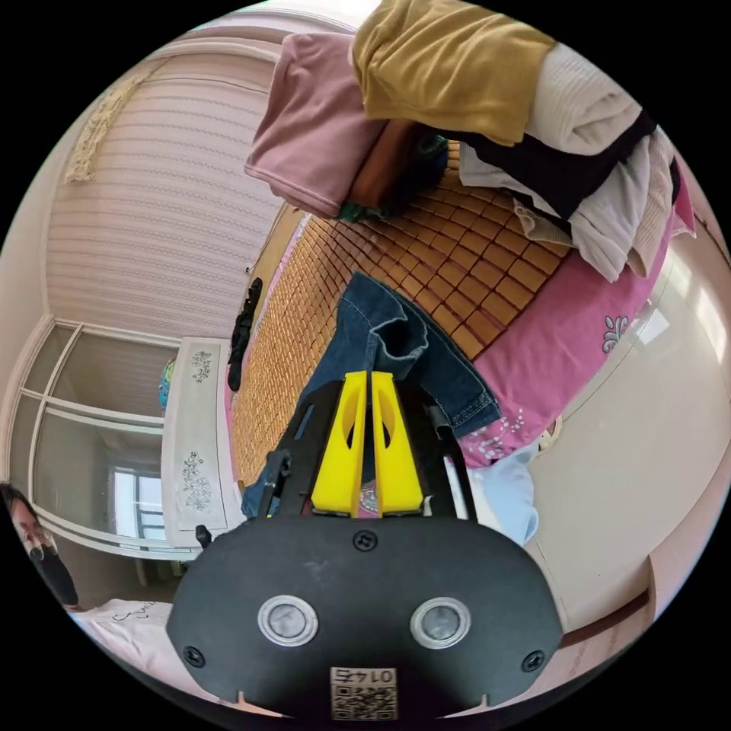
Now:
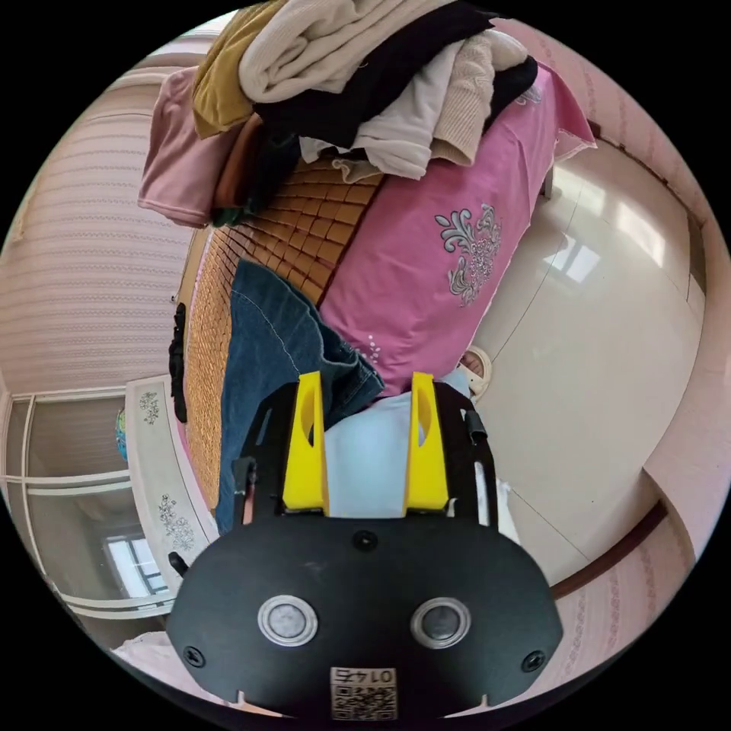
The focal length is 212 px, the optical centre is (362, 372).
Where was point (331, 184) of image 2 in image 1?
[501, 226]
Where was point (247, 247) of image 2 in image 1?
[368, 252]
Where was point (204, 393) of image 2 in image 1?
[272, 377]
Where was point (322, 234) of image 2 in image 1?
[489, 282]
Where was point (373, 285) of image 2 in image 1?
[541, 366]
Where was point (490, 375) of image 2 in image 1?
[558, 434]
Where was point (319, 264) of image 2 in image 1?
[483, 316]
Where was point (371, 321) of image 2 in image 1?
[528, 398]
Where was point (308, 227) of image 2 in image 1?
[468, 265]
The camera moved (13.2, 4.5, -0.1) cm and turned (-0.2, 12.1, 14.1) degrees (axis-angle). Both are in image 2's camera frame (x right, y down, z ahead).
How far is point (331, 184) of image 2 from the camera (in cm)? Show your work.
In image 1: (501, 226)
Lens distortion: too large to triangulate
Estimated depth ≈ 23.6 cm
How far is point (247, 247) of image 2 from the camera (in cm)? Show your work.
In image 1: (368, 252)
Lens distortion: too large to triangulate
Estimated depth ≈ 41.1 cm
